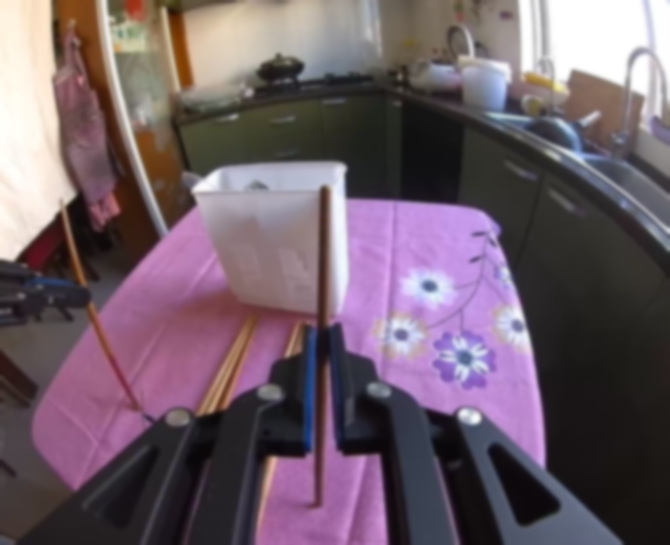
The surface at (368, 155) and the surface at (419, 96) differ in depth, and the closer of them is the surface at (419, 96).
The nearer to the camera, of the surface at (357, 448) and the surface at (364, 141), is the surface at (357, 448).
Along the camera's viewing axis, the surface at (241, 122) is 1.52 m out.
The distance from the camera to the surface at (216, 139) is 1.56 m.
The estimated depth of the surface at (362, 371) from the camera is 0.09 m.
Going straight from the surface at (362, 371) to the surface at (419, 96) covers 1.43 m.
